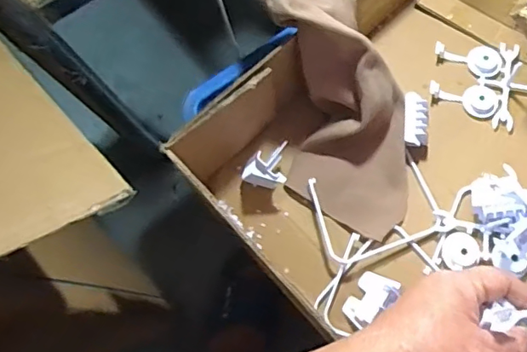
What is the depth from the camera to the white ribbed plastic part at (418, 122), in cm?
60.7
